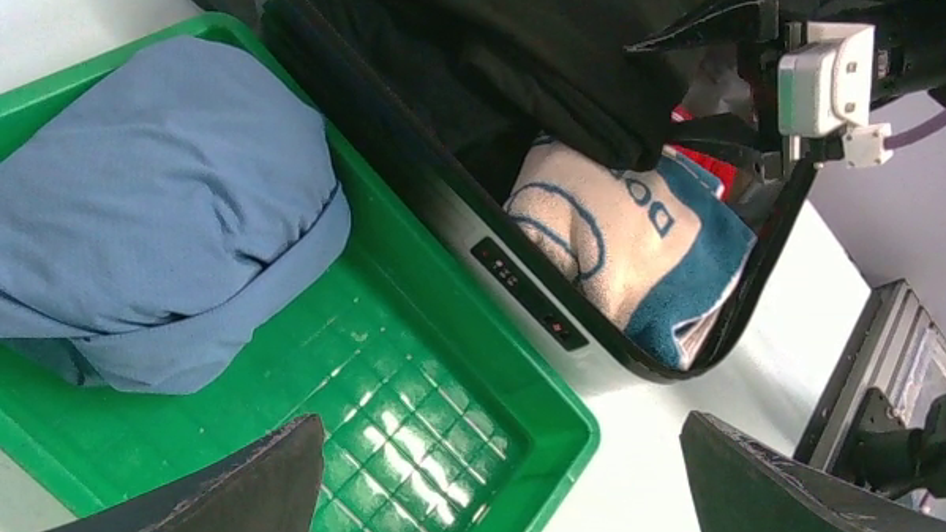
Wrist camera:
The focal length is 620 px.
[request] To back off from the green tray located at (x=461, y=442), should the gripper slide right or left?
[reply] right
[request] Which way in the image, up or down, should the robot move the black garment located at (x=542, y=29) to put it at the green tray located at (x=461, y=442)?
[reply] down
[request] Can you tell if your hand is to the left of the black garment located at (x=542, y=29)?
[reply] Yep
